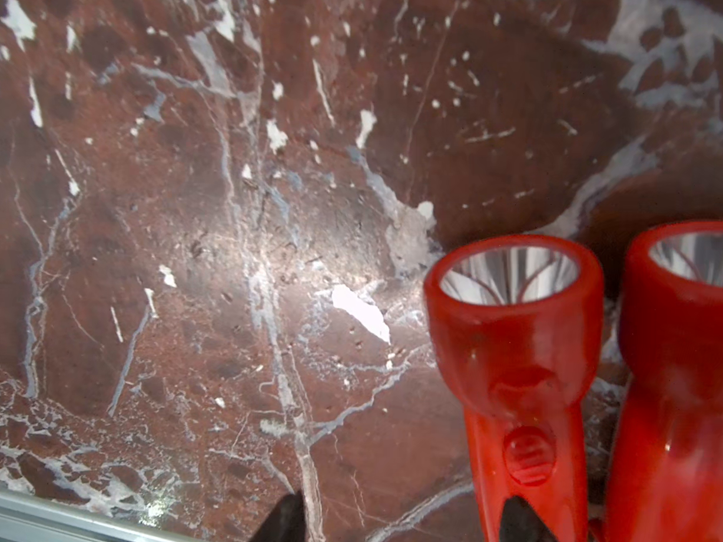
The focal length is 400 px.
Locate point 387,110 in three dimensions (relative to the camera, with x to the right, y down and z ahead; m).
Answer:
(0.008, -0.043, 0.117)

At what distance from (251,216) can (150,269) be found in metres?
0.048

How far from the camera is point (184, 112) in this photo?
0.132 m

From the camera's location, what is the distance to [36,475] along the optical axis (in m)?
0.226

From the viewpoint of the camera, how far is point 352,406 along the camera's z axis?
16.2cm

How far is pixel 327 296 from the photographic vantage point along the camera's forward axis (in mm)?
145

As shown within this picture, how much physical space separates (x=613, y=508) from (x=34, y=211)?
0.229 metres

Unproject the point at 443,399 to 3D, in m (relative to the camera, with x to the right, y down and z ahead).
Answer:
(0.032, 0.047, 0.151)

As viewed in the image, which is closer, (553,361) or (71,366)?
(553,361)

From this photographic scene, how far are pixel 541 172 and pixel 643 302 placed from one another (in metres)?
0.044

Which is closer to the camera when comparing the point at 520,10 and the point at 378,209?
the point at 520,10

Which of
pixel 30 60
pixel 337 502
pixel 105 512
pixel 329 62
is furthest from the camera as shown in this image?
pixel 105 512

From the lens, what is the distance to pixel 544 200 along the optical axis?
11.6 centimetres

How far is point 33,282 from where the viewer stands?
0.172 meters

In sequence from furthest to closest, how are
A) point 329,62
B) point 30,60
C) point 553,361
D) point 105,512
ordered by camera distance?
1. point 105,512
2. point 30,60
3. point 329,62
4. point 553,361

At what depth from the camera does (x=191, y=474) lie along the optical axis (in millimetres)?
199

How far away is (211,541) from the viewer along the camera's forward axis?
218 millimetres

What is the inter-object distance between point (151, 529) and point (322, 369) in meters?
0.153

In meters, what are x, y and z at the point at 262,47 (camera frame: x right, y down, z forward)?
(-0.027, -0.059, 0.119)

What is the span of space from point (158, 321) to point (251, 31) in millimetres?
107

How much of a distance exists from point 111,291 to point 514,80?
6.33 inches

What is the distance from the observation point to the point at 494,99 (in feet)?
0.360

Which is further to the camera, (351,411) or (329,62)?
(351,411)
